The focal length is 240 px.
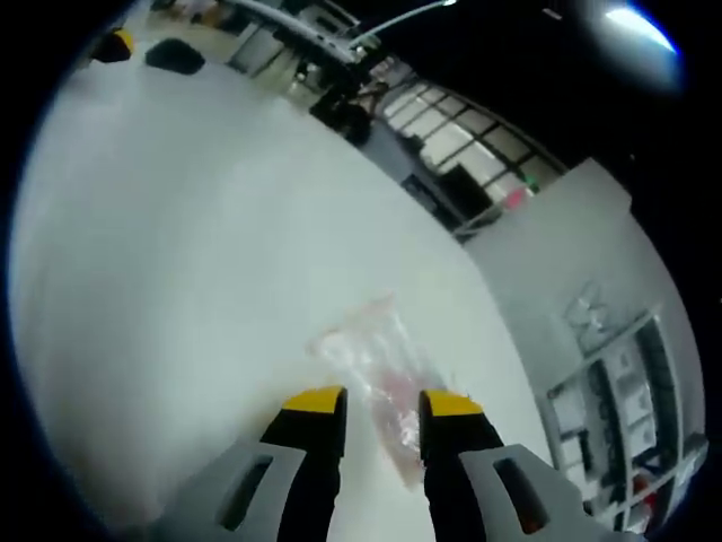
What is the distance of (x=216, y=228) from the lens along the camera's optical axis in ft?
0.38

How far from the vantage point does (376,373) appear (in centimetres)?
15.8

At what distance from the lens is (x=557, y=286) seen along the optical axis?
1.95 m

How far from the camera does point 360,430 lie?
12.0 cm

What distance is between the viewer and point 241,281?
115mm

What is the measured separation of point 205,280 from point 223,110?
21.4cm

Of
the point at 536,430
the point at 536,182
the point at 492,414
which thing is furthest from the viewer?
the point at 536,182

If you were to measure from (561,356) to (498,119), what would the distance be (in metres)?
3.81

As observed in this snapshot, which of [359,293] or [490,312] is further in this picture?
[490,312]

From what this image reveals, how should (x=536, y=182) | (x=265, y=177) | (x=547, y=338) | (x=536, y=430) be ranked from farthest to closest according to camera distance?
(x=536, y=182)
(x=547, y=338)
(x=536, y=430)
(x=265, y=177)

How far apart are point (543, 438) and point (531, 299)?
1.95 m

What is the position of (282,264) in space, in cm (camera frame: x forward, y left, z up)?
(14.6, 6.1, 1.0)

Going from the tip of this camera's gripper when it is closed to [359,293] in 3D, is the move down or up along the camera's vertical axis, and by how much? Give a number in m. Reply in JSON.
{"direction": "up", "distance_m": 0.045}

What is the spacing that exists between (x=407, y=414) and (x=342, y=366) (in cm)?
6.6

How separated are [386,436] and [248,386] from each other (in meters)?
0.09

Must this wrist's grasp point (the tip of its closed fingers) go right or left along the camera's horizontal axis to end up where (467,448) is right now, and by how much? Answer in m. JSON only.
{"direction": "right", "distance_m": 0.018}

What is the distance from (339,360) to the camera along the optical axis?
140 mm

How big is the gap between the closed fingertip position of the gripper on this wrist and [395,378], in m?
0.05

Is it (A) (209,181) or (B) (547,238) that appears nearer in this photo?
(A) (209,181)

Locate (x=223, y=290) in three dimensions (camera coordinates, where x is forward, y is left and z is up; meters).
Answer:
(0.104, 0.078, -0.005)

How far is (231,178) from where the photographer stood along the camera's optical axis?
0.14 m

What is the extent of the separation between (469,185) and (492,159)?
1.27 meters

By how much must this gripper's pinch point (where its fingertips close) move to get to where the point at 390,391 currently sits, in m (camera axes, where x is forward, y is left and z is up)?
(0.030, 0.001, -0.024)

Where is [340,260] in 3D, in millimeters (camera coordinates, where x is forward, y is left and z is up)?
(198, 31, 17)

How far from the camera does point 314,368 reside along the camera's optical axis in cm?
12.3

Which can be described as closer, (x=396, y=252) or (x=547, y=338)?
(x=396, y=252)

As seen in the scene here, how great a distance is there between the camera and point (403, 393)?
16.7cm
